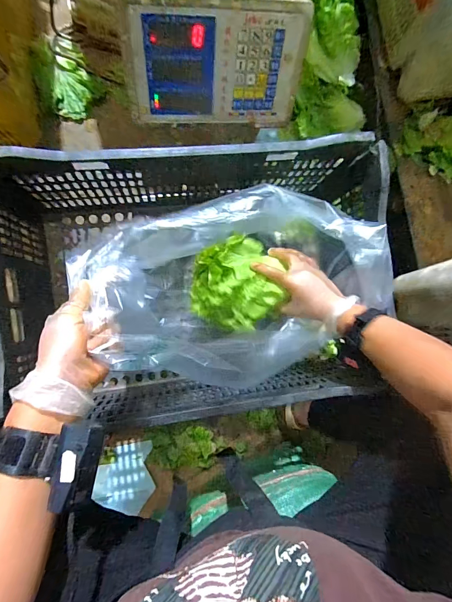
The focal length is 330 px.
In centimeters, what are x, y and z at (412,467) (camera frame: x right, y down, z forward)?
(24.0, 21.5, 41.4)

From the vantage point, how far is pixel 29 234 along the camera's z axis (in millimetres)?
559

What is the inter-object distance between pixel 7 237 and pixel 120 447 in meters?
0.51

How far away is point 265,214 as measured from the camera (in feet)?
1.46

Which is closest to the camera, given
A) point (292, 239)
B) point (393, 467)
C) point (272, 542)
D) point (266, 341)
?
point (272, 542)

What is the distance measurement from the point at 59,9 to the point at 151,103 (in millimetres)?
525

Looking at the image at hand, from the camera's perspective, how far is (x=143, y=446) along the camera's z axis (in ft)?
2.44

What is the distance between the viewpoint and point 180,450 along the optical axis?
0.76 meters

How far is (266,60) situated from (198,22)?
9.8cm

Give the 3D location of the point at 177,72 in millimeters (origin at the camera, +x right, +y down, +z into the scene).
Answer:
(-65, -305, 442)

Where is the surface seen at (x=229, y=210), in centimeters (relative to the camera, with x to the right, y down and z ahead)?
(0.5, -12.3, 44.4)

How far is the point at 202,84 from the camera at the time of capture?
45.8 centimetres

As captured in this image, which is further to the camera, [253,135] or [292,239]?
[253,135]

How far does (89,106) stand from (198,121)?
0.40 m

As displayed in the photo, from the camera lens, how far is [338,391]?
0.51 metres

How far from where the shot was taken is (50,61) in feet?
2.37

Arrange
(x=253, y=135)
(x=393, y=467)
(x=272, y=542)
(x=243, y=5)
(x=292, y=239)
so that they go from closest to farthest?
(x=272, y=542)
(x=243, y=5)
(x=393, y=467)
(x=292, y=239)
(x=253, y=135)

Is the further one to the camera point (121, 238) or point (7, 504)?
point (121, 238)

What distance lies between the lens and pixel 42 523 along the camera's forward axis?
278 millimetres

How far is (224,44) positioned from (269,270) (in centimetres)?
30.4

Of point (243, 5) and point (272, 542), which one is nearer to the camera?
point (272, 542)

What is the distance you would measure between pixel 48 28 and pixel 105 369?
81.3 cm

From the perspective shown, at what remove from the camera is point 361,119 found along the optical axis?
797 millimetres
